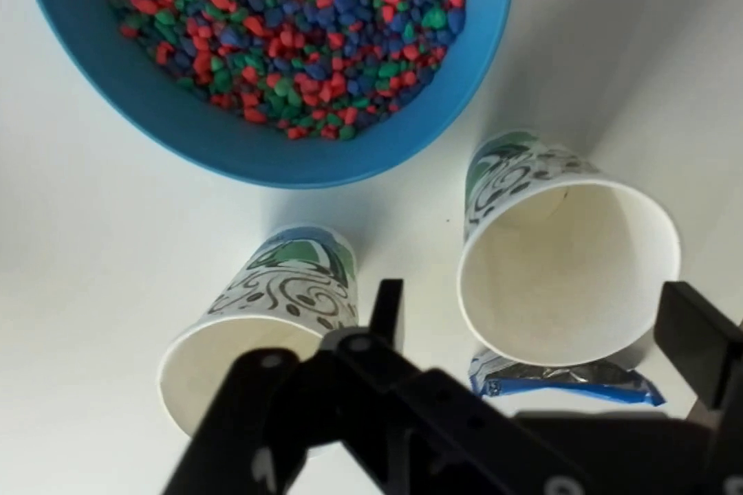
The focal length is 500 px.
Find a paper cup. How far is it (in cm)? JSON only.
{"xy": [565, 255], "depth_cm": 26.8}
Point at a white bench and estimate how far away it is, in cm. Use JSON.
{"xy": [74, 227], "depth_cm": 29.7}
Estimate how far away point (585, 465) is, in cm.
8.2
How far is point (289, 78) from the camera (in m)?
0.226
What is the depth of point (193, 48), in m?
0.215
